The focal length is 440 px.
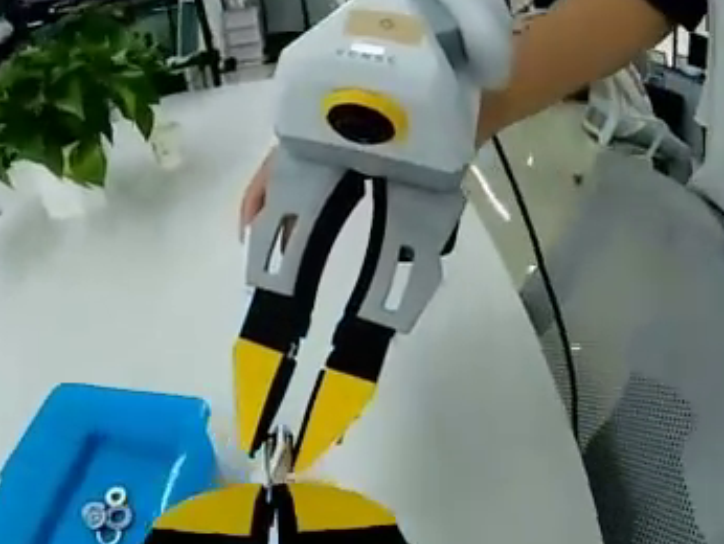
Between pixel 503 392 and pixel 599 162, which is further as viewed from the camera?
pixel 599 162

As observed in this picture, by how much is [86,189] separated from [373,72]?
660 mm

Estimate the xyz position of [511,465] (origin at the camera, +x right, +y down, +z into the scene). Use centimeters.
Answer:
(10.5, 12.6, 26.4)

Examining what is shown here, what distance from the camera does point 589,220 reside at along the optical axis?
1.197 feet

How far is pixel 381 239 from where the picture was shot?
176mm

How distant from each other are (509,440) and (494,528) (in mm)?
69

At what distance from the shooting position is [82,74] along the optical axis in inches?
18.31

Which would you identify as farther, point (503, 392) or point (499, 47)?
point (503, 392)

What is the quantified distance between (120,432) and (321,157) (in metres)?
0.24

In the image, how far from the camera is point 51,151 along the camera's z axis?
0.48 meters

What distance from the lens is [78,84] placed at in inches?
17.80

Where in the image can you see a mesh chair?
(681, 473)

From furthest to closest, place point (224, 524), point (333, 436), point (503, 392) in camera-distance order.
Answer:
point (503, 392), point (333, 436), point (224, 524)

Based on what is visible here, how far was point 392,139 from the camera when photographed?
0.14 metres

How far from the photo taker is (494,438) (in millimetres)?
284

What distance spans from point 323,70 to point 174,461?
260mm

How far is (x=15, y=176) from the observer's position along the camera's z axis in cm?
88.3

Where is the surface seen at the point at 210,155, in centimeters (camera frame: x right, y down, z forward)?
(-29.3, -23.3, 81.5)
